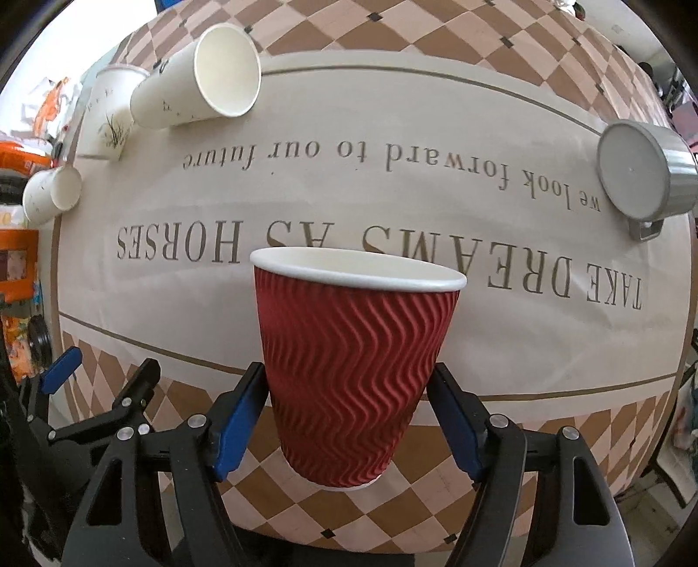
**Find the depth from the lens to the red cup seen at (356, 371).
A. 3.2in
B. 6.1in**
A

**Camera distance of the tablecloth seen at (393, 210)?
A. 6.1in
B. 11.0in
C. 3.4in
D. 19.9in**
A

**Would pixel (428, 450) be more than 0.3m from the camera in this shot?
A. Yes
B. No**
B

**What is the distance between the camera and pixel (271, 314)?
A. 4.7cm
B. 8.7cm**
B

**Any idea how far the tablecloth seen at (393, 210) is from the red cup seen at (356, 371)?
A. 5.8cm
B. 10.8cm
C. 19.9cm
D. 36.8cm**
B

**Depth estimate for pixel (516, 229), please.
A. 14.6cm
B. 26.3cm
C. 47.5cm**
A

